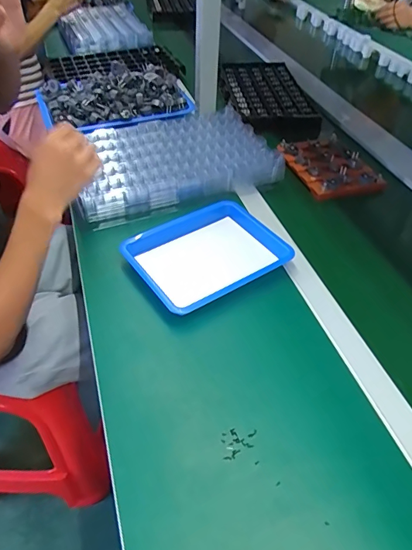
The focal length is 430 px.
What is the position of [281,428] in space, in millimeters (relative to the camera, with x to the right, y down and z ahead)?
(83, 169, 480)

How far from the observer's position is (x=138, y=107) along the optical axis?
0.918 meters

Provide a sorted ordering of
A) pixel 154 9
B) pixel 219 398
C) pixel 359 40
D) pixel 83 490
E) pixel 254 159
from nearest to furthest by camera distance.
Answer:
pixel 219 398
pixel 254 159
pixel 83 490
pixel 359 40
pixel 154 9

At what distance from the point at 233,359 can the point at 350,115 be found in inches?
59.11

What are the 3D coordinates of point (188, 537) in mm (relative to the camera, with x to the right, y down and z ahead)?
(-16, 243, 404)

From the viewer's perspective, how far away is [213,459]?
0.454m

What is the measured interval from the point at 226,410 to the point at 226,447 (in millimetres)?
42

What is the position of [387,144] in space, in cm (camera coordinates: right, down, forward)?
(72.8, -52.3, 175.2)

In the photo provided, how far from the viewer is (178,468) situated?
44.5 centimetres

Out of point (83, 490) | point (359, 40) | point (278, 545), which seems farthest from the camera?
point (359, 40)

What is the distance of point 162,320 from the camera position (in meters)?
0.576

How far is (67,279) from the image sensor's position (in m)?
0.820

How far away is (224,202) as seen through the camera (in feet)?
2.346

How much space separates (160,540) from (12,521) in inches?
31.57

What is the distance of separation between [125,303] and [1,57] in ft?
1.356

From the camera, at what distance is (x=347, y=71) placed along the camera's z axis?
5.500 feet

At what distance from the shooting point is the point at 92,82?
897mm

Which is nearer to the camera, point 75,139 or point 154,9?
point 75,139

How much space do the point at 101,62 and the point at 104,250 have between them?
745mm

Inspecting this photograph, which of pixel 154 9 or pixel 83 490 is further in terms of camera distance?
pixel 154 9

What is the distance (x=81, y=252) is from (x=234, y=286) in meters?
0.260

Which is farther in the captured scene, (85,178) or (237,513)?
(85,178)

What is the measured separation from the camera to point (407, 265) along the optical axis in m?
1.258
